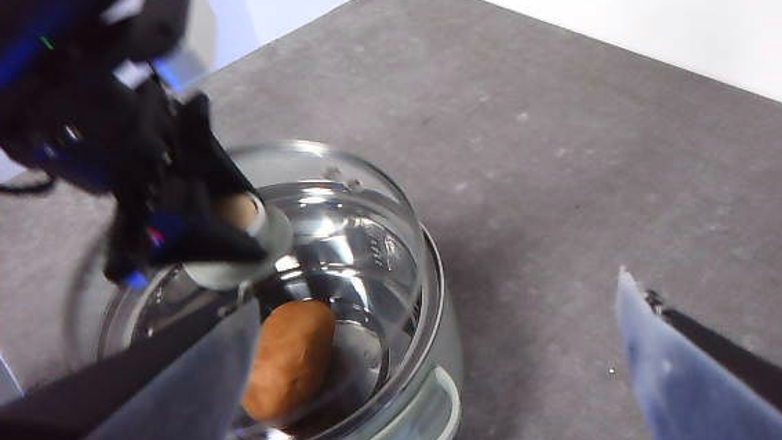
In the image, to point at the orange-brown potato at pixel (294, 348), up or down for the end effector? down
I'd like the distance from the camera to the orange-brown potato at pixel (294, 348). (Unit: m) Leave out the unit. 0.44
The gripper needs to line up with the orange-brown potato at pixel (294, 348); what side-to-side move does that take in m? Leave out the unit. Use signs: + is right. -0.10
